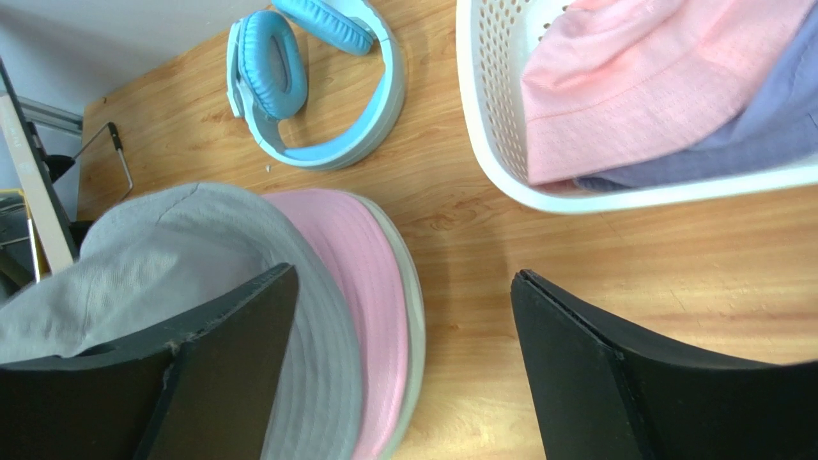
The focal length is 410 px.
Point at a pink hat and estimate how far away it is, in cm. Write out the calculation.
Pixel: (330, 218)
Opposite edges: (316, 189), (396, 424)
Apparent span = √((396 − 316)² + (424 − 189)²) = 248 px
Actual span ≈ 15.6 cm
Depth = focal length × actual span ÷ apparent span = 410 × 15.6 ÷ 248 = 25.8 cm
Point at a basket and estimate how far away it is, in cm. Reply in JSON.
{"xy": [501, 24], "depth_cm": 35.8}
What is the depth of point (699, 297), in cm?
29.7
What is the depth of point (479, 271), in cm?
37.5
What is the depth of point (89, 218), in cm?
70.5
